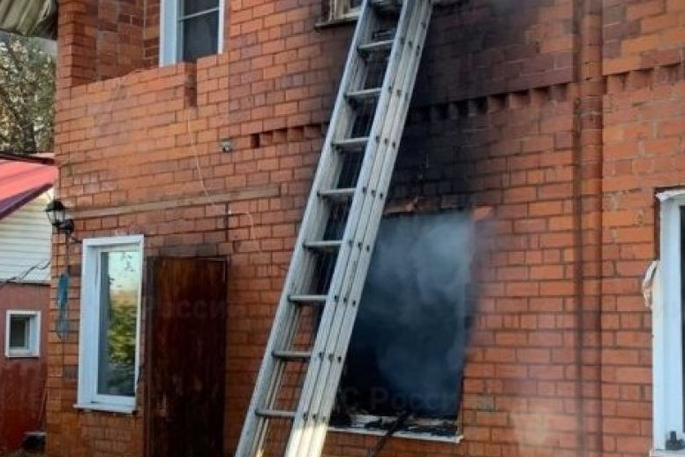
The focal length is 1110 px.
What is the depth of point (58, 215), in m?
9.641
